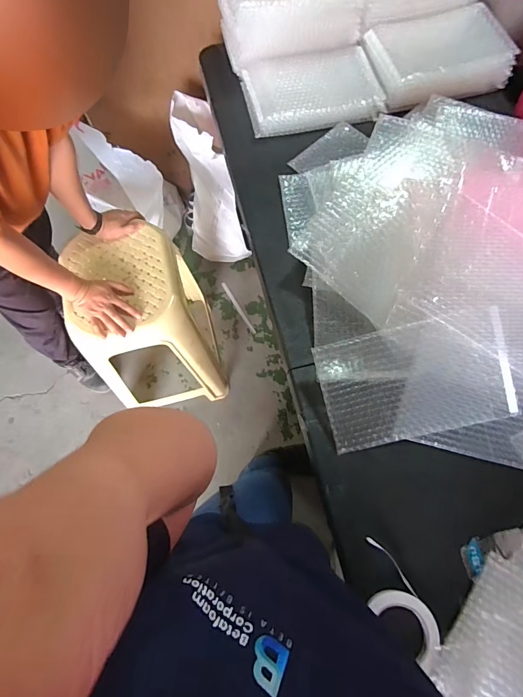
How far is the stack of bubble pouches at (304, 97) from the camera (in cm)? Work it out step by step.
Edge pixels: (246, 102), (378, 81)
Real size ≈ 31.6 cm
Size in the image = √((378 - 246)² + (102 - 81)²) = 134 px
Focal length ≈ 380 px
Depth = focal length × real size / size in the image = 380 × 31.6 / 134 = 89.6 cm
